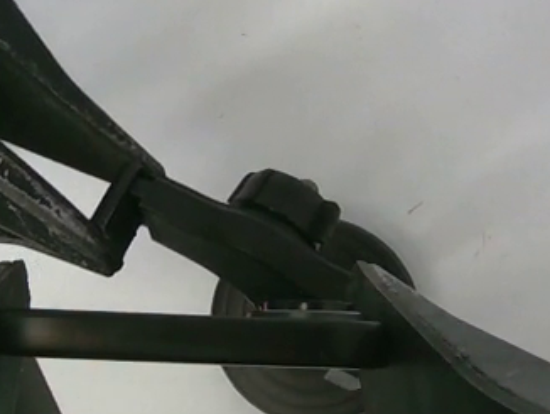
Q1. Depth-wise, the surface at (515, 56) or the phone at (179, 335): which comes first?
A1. That's the phone at (179, 335).

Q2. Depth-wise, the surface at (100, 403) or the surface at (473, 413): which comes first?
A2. That's the surface at (473, 413).

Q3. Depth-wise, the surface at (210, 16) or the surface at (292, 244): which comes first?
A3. That's the surface at (292, 244).

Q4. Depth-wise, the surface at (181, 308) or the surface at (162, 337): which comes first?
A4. That's the surface at (162, 337).

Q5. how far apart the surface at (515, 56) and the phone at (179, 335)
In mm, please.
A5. Looks like 338 mm.

